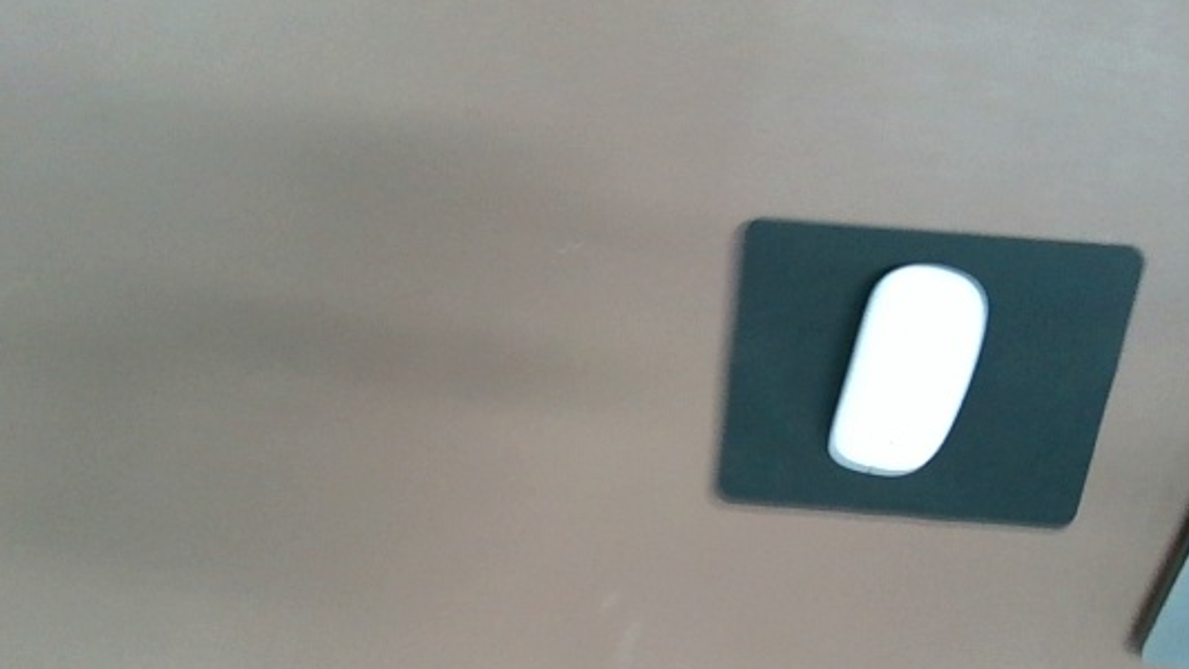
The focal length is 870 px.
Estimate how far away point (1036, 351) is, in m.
0.455
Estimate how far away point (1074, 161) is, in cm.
42.0
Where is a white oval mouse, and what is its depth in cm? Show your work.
Location: (926, 313)
Edge pixels: (881, 473), (940, 265)
Apparent size = √((940 - 881)² + (473 - 265)²) = 216 px
Physical size ≈ 11.5 cm
Distance from the camera = focal length · physical size / apparent size = 870 · 11.5 / 216 = 46.3 cm
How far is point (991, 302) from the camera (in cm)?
44.8
